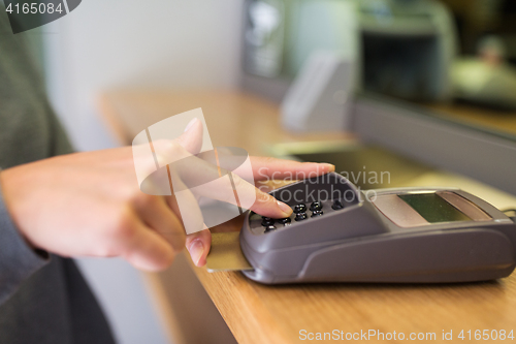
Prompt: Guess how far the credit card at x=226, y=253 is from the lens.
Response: 0.40 meters

